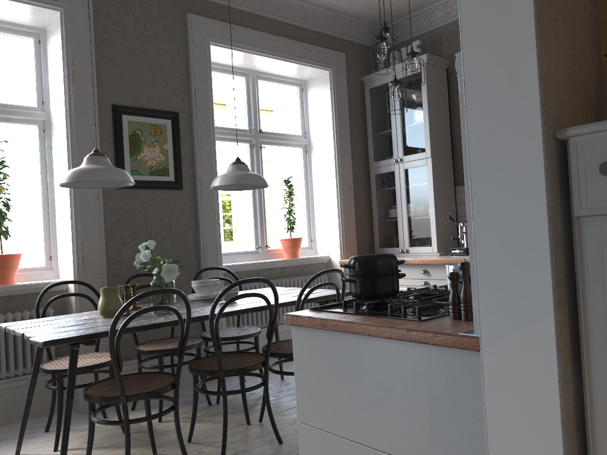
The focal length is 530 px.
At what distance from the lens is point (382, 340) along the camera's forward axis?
1.44 metres

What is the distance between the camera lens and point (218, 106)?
8.98 meters

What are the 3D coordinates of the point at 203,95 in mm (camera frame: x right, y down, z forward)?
(-1006, -1082, 4309)

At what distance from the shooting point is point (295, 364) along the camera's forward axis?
1.74 meters

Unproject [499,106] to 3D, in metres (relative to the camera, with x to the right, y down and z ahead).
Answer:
(0.36, -0.25, 1.10)

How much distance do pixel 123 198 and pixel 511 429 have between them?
339cm

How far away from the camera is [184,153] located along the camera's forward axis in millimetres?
4201

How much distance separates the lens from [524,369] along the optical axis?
1081mm

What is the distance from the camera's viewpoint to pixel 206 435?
119 inches

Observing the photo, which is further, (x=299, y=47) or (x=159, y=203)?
(x=299, y=47)

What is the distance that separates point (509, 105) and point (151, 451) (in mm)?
2635

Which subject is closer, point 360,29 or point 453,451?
point 453,451

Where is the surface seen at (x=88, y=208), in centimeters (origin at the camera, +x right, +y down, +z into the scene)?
(-166, -13, 366)

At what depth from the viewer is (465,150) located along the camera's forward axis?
48.1 inches

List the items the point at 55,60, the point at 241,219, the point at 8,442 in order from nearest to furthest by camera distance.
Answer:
the point at 8,442 < the point at 55,60 < the point at 241,219

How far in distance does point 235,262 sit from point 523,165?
404 centimetres

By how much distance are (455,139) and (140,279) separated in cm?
322

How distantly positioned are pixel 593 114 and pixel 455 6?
4.39m

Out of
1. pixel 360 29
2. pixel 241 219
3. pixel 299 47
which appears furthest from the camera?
pixel 241 219

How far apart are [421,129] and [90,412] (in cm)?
371

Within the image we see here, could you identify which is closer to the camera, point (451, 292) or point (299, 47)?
point (451, 292)

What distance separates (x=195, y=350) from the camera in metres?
4.13

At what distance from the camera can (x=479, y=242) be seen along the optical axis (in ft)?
3.77
